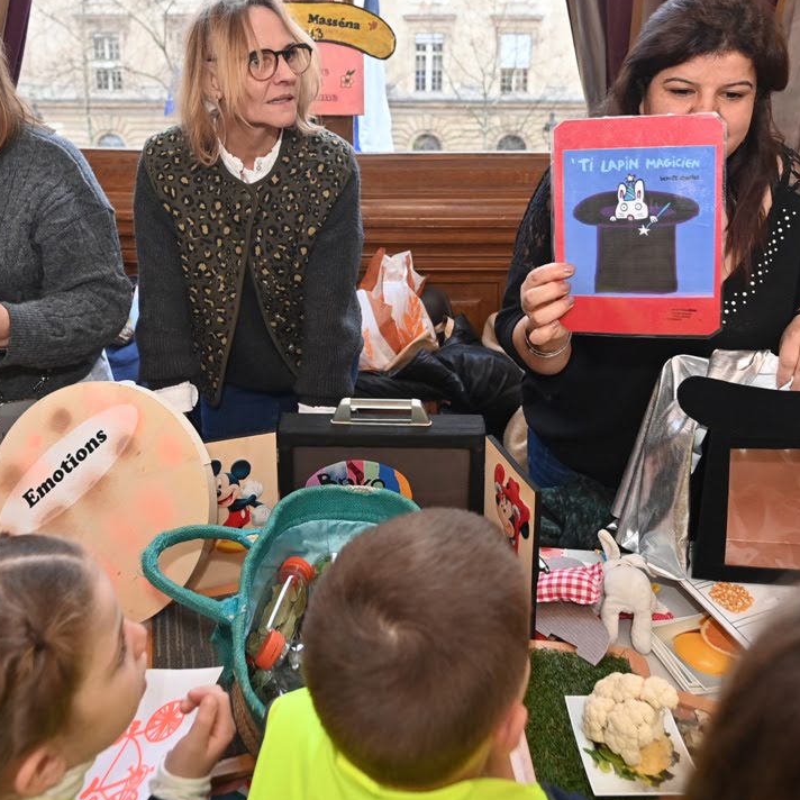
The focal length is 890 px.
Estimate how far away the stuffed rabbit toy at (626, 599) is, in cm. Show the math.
Opposite edges: (609, 532), (612, 644)
Real size ≈ 14.1 cm
Size in pixels = √((612 - 609)² + (644 - 532)²) = 112 px
Depth = focal length × real size / size in pixels = 890 × 14.1 / 112 = 112.0 cm
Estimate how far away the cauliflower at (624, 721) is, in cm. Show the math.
Opposite edges: (632, 673), (632, 775)
Real size ≈ 10.7 cm
Size in pixels = 775 - 673 = 102 px
Depth = focal length × real size / size in pixels = 890 × 10.7 / 102 = 93.4 cm
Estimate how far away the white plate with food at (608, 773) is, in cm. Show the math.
Opposite edges: (576, 746), (687, 746)
Real size ≈ 11.4 cm
Size in pixels = 687 - 576 = 111 px
Depth = focal length × real size / size in pixels = 890 × 11.4 / 111 = 91.4 cm
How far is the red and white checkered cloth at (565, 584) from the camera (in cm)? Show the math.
Opposite edges: (536, 584), (602, 584)
Real size ≈ 8.5 cm
Size in pixels = 602 - 536 = 66 px
Depth = focal length × real size / size in pixels = 890 × 8.5 / 66 = 114.6 cm
